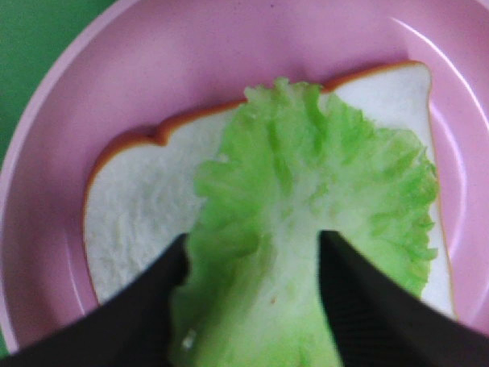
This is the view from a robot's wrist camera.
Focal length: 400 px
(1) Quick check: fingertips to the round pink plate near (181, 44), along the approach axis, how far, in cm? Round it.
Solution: 4 cm.
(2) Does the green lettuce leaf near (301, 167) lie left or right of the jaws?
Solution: Right.
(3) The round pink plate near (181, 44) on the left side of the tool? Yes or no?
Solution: Yes.
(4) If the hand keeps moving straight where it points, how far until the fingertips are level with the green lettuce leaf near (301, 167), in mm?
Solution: 25 mm.
